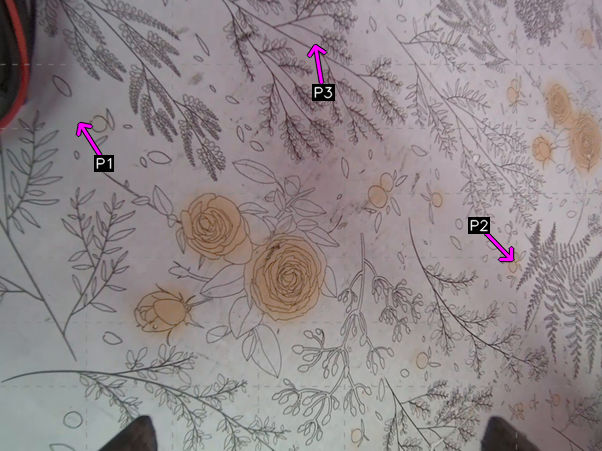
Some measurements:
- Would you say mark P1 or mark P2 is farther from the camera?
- mark P2
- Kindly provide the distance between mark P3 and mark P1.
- roughly 111mm
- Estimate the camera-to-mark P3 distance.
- roughly 175mm
